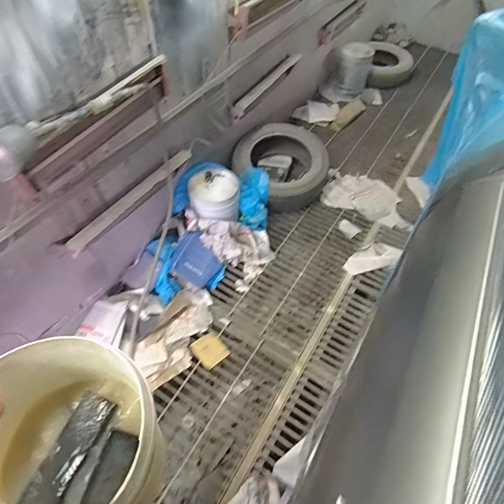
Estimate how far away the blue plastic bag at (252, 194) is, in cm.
185.4
